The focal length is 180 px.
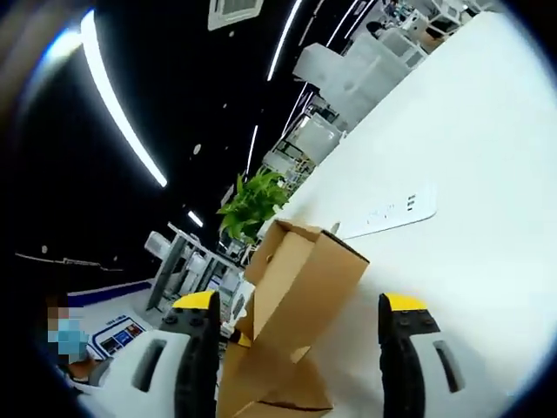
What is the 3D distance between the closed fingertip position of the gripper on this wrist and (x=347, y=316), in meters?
0.132

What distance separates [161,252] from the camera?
2.181 metres

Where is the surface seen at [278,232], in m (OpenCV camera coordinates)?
(-0.032, 0.044, 0.415)

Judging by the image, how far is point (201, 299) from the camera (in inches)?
3.72

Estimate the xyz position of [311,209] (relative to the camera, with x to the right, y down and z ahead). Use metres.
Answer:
(0.072, -0.012, 0.731)

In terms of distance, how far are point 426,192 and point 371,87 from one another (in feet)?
2.284

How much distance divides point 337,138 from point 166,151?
2.476m

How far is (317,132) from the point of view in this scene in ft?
5.494

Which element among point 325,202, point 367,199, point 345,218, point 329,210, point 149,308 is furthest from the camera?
point 149,308

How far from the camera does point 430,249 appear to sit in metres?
0.148

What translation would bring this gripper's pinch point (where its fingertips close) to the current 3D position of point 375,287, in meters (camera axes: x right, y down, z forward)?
(0.090, 0.038, 0.069)

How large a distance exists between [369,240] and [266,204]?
0.537m

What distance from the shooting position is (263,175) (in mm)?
754

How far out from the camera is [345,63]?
60.6cm

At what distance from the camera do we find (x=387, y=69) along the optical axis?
1.635 ft

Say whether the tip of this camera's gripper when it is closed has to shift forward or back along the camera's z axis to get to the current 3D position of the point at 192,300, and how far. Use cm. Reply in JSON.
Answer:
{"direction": "back", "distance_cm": 3.6}

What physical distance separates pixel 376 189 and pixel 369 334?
0.260m

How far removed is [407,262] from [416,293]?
4.3cm

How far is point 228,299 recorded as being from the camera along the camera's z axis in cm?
229.6

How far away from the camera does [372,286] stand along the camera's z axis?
204 millimetres

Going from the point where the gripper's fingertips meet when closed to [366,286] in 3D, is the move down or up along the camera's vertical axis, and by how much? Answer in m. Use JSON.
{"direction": "down", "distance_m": 0.042}

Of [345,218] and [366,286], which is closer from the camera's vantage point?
[366,286]

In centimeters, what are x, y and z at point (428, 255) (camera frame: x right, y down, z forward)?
(13.9, 4.4, 14.7)

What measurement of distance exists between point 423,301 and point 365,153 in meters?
0.444

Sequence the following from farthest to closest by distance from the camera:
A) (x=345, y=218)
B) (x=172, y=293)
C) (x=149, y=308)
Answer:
(x=172, y=293) → (x=149, y=308) → (x=345, y=218)

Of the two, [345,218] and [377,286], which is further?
[345,218]

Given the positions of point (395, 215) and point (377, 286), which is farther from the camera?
point (395, 215)
